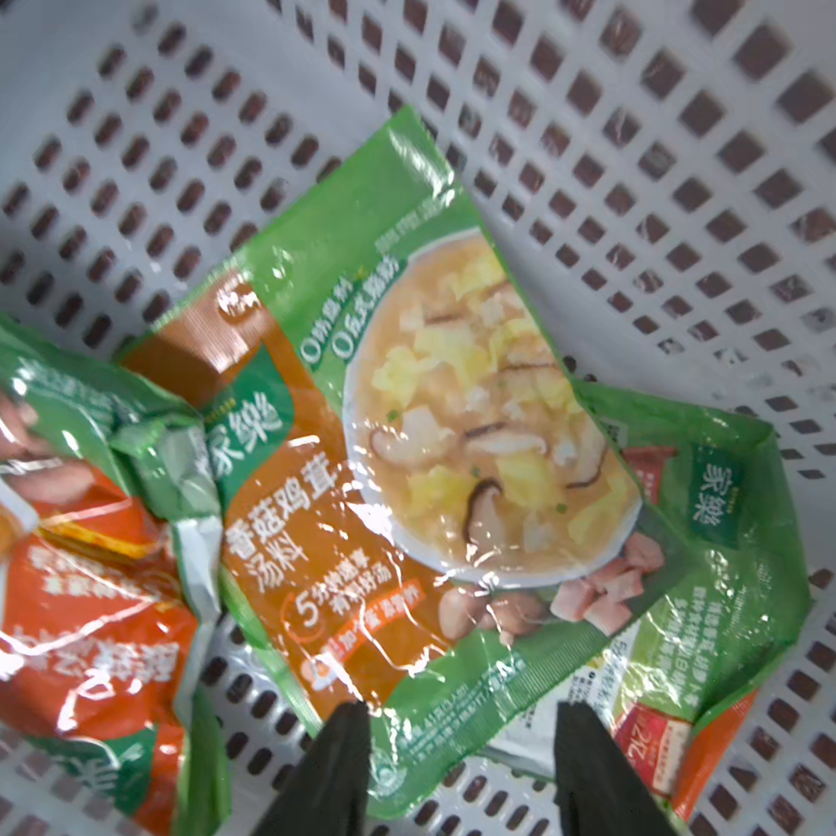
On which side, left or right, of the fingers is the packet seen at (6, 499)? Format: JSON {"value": "left"}
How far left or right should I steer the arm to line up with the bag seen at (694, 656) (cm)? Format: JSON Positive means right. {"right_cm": 7.7}
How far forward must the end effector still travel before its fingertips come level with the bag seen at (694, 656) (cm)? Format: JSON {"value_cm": 5.9}
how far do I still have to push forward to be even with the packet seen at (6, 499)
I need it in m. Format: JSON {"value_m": 0.050}
